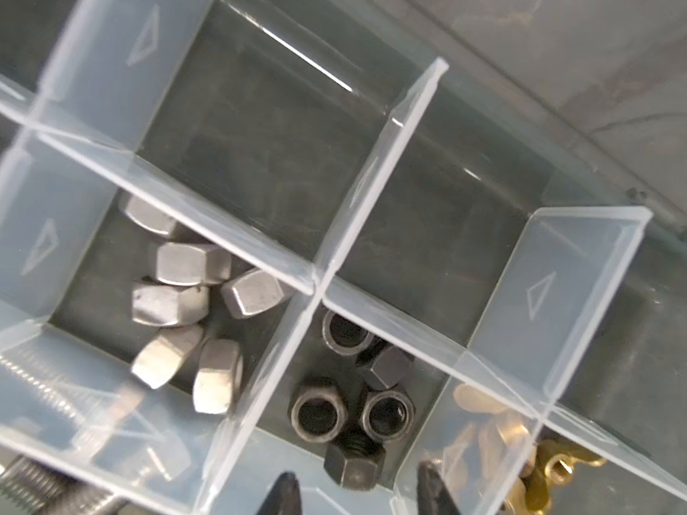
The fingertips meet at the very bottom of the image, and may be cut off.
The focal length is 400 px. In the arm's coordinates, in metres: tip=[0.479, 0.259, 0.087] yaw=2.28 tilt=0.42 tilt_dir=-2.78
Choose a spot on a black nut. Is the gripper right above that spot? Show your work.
Black nut: at (355, 456)
Going straight down, the gripper lands at: (338, 403)
Offset right in the picture ≈ 0.006 m
Offset up in the picture ≈ -0.017 m
Picture right, in the arm's axes = (cos(yaw), sin(yaw)) = (cos(2.28), sin(2.28)) = (-0.651, 0.759)
Picture up, in the arm's axes = (-sin(yaw), cos(yaw)) = (-0.759, -0.651)
Move = offset right × picture right + offset up × picture up = 0.006 × (-0.651, 0.759) + (-0.017) × (-0.759, -0.651) = (0.009, 0.016) m
New position = tip + move = (0.479, 0.259) + (0.009, 0.016) = (0.488, 0.275) m
Distance to move = √(0.009² + 0.016²) = 0.018 m
Lined up (within 0.02 m)? 0.018 < 0.02, so yes
